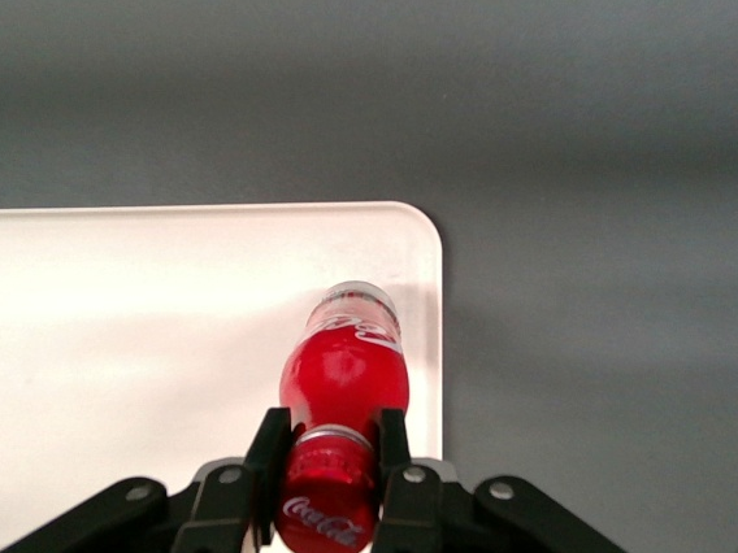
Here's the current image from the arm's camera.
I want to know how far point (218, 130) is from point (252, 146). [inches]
1 inch
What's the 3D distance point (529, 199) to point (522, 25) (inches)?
5 inches
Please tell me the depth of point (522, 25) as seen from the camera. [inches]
13 inches
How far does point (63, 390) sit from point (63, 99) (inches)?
8 inches
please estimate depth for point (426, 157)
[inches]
13 inches
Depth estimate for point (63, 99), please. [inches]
14 inches
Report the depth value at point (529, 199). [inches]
13 inches
